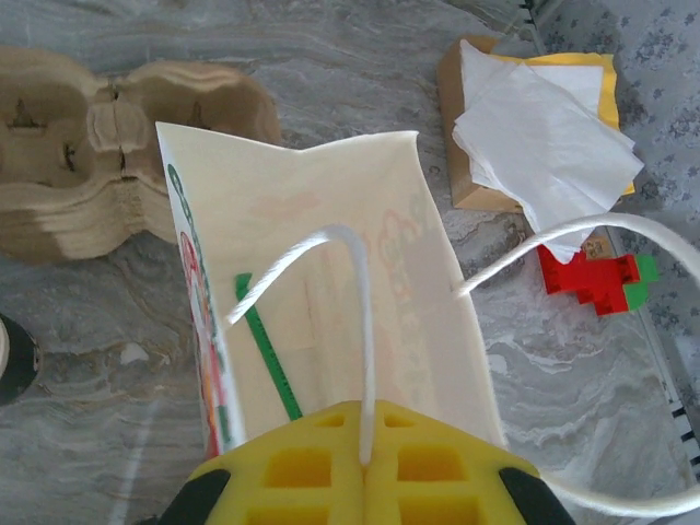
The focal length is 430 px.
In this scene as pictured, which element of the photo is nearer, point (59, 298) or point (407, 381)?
point (407, 381)

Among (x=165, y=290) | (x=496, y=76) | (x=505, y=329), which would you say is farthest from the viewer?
(x=496, y=76)

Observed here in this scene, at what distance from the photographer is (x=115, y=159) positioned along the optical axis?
0.274 metres

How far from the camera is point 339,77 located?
51.5 centimetres

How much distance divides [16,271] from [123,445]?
17.2 cm

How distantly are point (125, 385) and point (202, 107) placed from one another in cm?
23.8

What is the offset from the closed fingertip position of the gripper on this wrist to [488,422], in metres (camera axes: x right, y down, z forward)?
(0.049, 0.025, 0.069)

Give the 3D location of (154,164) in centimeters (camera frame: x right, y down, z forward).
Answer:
(-13.5, -6.6, 28.7)

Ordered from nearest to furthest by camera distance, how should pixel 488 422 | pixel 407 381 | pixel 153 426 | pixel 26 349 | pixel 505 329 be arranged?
1. pixel 488 422
2. pixel 407 381
3. pixel 26 349
4. pixel 153 426
5. pixel 505 329

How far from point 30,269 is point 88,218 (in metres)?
0.137

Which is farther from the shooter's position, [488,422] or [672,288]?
[672,288]

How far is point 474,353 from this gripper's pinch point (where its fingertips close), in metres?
0.090

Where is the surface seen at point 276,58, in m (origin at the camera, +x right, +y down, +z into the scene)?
(-0.092, -0.237, 0.495)

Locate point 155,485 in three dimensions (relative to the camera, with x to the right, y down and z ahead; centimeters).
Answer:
(-16.4, 18.2, 34.8)

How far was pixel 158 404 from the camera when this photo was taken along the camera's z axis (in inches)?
14.36

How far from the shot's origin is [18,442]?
0.329 m

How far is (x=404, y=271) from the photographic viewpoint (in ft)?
0.666

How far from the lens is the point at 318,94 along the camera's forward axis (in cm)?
49.9

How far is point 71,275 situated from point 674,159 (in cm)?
71.5

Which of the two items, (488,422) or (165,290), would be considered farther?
(165,290)

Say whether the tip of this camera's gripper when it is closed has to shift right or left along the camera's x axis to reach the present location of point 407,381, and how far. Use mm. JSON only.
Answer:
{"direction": "right", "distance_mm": 23}

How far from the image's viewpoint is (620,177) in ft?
1.681

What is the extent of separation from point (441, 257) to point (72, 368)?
0.332 metres

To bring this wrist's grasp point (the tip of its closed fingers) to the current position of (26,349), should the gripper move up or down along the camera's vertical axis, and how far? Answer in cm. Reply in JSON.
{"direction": "down", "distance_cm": 2.7}

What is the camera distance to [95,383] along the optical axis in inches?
13.97

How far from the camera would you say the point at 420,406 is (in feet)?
0.634

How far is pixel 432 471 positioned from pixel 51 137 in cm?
33.7
